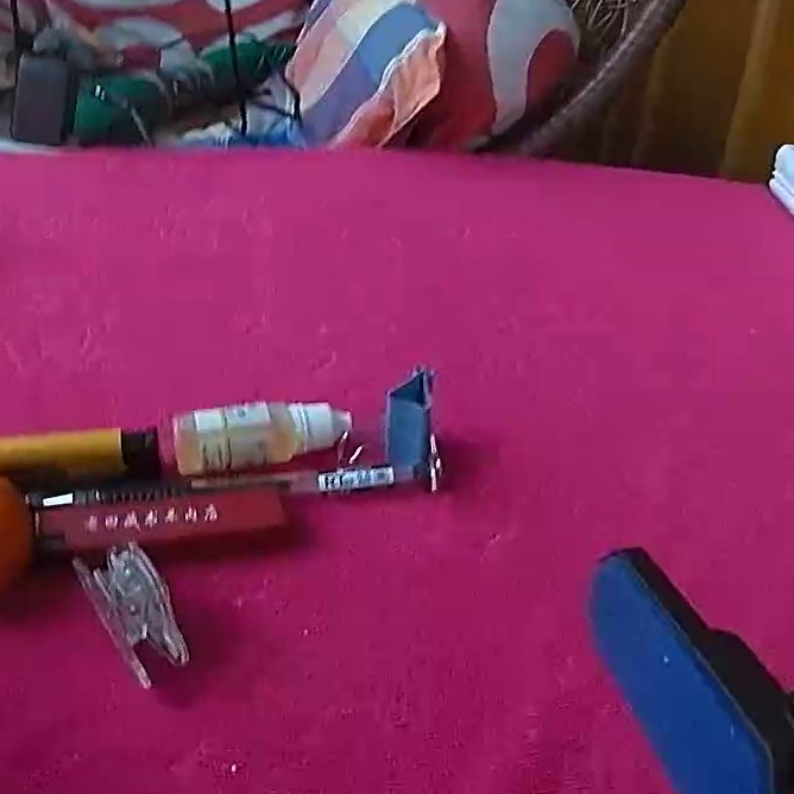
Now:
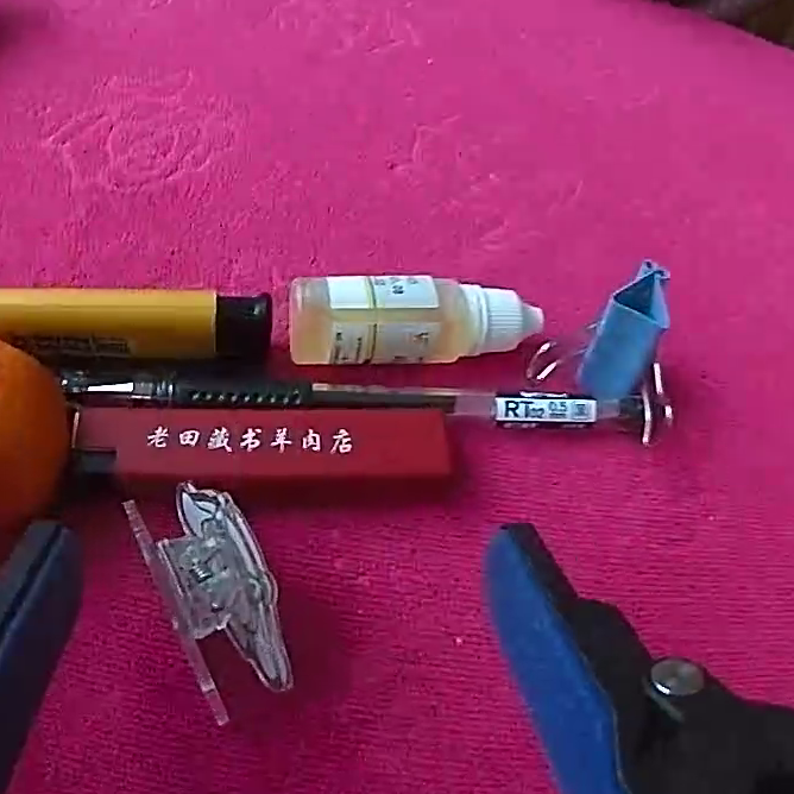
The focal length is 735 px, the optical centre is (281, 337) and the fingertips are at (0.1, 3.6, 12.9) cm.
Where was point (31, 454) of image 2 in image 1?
[7, 541]
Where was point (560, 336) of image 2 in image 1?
[365, 429]
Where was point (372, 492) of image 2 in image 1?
[241, 545]
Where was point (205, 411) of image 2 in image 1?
[120, 504]
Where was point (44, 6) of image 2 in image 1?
out of view
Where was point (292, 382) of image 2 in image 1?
[178, 481]
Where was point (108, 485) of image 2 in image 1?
[62, 556]
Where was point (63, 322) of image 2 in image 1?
[20, 456]
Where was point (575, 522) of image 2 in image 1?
[388, 552]
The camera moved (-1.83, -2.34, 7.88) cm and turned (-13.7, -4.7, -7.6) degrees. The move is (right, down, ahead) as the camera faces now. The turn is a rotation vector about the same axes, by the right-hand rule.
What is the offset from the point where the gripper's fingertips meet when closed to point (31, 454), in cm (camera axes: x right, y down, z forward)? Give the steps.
Same point in image 1: (7, 541)
Lens distortion: too large to triangulate
Estimated depth ≈ 13.0 cm
Right of the camera ≈ -4.7 cm
Down from the camera ≈ 2.2 cm
Offset = (right, down, depth) - fingertips = (-4.7, 2.2, 13.0) - (0.1, 3.6, 12.9) = (-4.8, -1.4, 0.1) cm
Between the fingers? maybe
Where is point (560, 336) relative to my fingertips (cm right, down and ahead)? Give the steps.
Same point in image 1: (365, 429)
Lens distortion: too large to triangulate
Estimated depth ≈ 18.2 cm
Right of the camera ≈ 7.3 cm
Down from the camera ≈ 0.0 cm
Offset = (right, down, depth) - fingertips = (7.3, 0.0, 18.2) - (0.1, 3.6, 12.9) = (7.2, -3.6, 5.3) cm
Between the fingers? no
